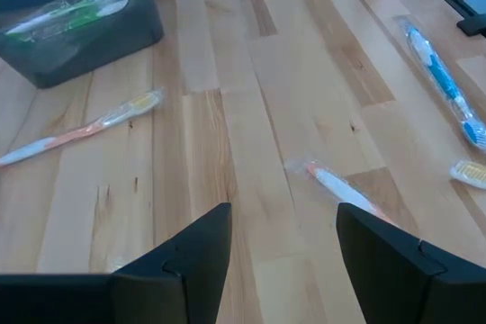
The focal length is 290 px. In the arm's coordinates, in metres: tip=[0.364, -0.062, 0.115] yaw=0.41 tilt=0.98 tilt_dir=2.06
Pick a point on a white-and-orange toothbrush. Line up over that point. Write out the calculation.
White-and-orange toothbrush: at (342, 187)
Spot straight below the gripper: (298, 291)
Gap right in the image: about 0.043 m
Gap up in the image: about 0.081 m
Image right, in the arm's axes = (cos(yaw), sin(yaw)) = (cos(0.41), sin(0.41)) = (0.917, 0.399)
Image up, in the arm's axes = (-sin(yaw), cos(yaw)) = (-0.399, 0.917)
Move = gap right * image right + gap up * image up = 0.043 * (0.917, 0.399) + 0.081 * (-0.399, 0.917) = (0.007, 0.091) m
Goal = tip + move = (0.364, -0.062) + (0.007, 0.091) = (0.371, 0.029) m
Distance to move = sqrt(0.007^2 + 0.091^2) = 0.091 m
Lined up before moving (within 0.02 m)? 0.091 >= 0.02, so no
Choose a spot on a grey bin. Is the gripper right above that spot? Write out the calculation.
Grey bin: at (72, 36)
Spot straight below the gripper: (298, 291)
Gap right in the image: about -0.244 m
Gap up in the image: about 0.273 m
Image right, in the arm's axes = (cos(yaw), sin(yaw)) = (cos(0.41), sin(0.41)) = (0.917, 0.399)
Image up, in the arm's axes = (-sin(yaw), cos(yaw)) = (-0.399, 0.917)
Move = gap right * image right + gap up * image up = -0.244 * (0.917, 0.399) + 0.273 * (-0.399, 0.917) = (-0.333, 0.153) m
Goal = tip + move = (0.364, -0.062) + (-0.333, 0.153) = (0.031, 0.091) m
Distance to move = sqrt((-0.333)^2 + 0.153^2) = 0.366 m
Lined up (within 0.02 m)? 0.366 >= 0.02, so no
